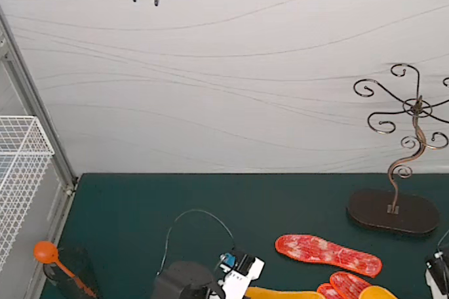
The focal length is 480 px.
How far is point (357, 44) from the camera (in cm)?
100.3
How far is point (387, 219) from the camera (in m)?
1.151
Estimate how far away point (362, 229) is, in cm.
114.4
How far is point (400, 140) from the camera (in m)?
0.988
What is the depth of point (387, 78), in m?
0.970
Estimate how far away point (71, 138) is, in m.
1.190
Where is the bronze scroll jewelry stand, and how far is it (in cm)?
(382, 208), 115.4 cm
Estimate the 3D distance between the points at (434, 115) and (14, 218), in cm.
74.4
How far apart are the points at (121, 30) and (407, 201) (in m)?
0.733
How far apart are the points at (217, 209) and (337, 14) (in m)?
0.521
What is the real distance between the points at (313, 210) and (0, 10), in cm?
77.3
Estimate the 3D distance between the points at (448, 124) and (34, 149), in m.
0.723
